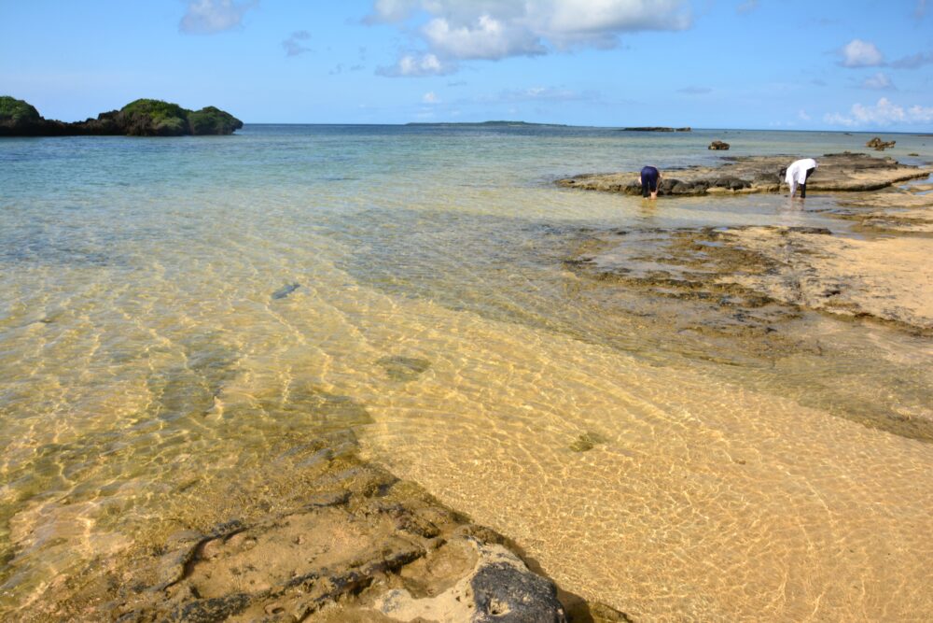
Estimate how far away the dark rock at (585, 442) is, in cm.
459.0
